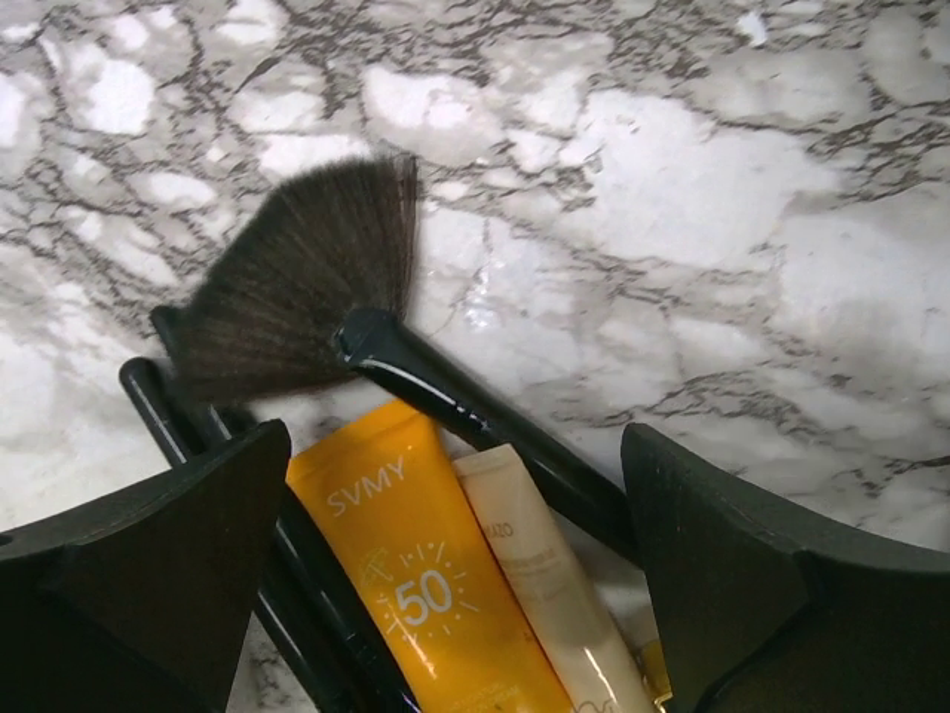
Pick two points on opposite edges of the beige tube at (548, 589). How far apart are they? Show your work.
Actual size ≈ 1.7 cm
Opposite edges: (521, 604), (582, 571)
Apparent size = √((582 - 521)² + (604 - 571)²) = 69 px
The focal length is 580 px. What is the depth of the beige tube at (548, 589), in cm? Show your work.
Distance = focal length · actual size / apparent size = 580 · 1.7 / 69 = 14.3 cm
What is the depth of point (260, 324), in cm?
16.0
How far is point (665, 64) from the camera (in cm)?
14.6
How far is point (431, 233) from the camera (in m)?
0.157
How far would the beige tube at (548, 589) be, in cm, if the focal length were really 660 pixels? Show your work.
Distance = focal length · actual size / apparent size = 660 · 1.7 / 69 = 16.3 cm
